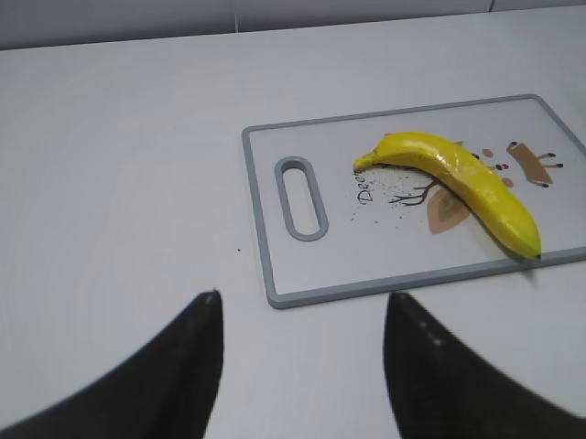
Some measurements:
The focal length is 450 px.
the spot at pixel (319, 317) distance from the board at (275, 274): 52 millimetres
the board at (275, 274) depth value: 383 millimetres
camera range gap the spot at pixel (28, 257) over the spot at pixel (181, 332): 310 millimetres
the spot at pixel (117, 256) depth (from camera): 403 millimetres
